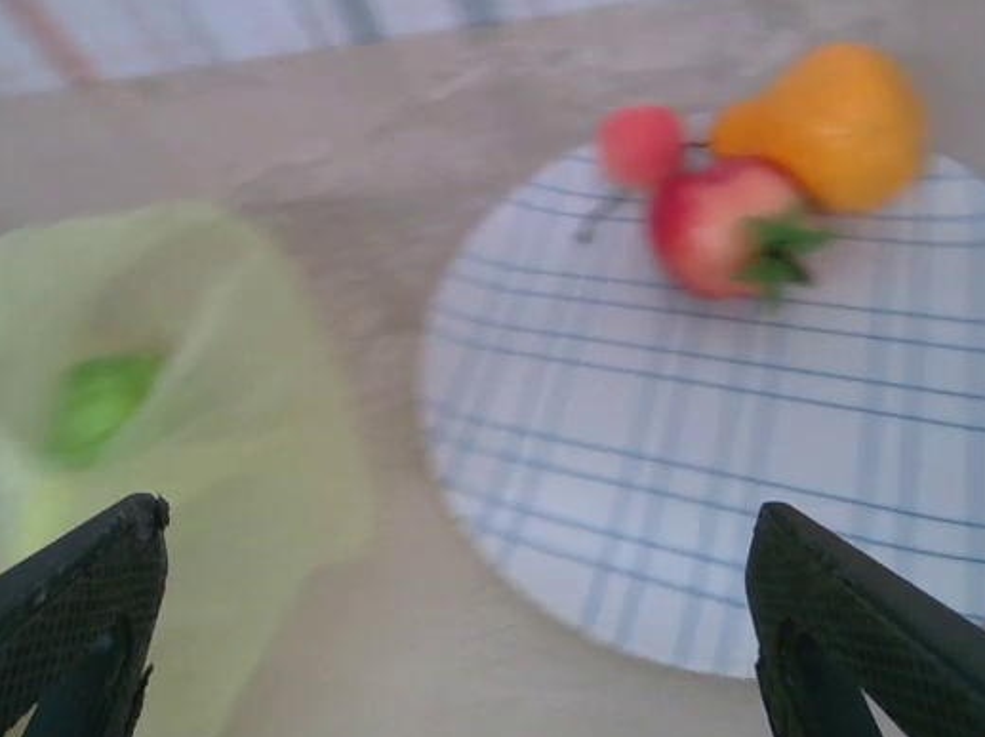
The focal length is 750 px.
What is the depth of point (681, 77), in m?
0.411
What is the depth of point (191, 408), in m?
0.212
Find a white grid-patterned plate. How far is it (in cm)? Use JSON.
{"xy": [761, 442], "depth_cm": 27.9}
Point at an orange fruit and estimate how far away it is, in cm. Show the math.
Location: (827, 120)
Edge pixels: (783, 75), (875, 208)
Size in the image = √((875 - 783)² + (208 - 75)²) = 162 px
True size ≈ 6.4 cm
Distance = focal length · true size / size in the image = 750 · 6.4 / 162 = 29.6 cm
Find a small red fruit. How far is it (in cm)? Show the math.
Location: (641, 141)
Edge pixels: (642, 105), (642, 191)
Size in the image = 191 - 105 = 86 px
True size ≈ 3.9 cm
Distance = focal length · true size / size in the image = 750 · 3.9 / 86 = 34.0 cm
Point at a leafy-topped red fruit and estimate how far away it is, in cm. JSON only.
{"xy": [721, 229], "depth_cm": 28.1}
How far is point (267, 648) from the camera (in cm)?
29.6
